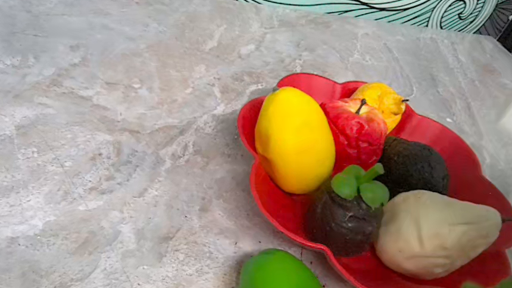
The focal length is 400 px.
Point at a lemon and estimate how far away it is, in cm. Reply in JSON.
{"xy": [294, 142], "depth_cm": 30.9}
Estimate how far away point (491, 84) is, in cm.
65.5
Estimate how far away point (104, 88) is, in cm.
39.4
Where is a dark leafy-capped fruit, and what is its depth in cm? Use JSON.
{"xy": [342, 222], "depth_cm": 29.9}
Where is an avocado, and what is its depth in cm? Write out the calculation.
Position in the image: (416, 169)
Edge pixels: (382, 166), (447, 168)
Size in the image = √((447 − 382)² + (168 − 166)²) = 65 px
Physical size ≈ 5.7 cm
Depth = focal length × physical size ÷ size in the image = 400 × 5.7 ÷ 65 = 35.1 cm
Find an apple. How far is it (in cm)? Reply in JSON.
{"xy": [355, 134], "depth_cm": 34.6}
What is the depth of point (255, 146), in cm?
32.7
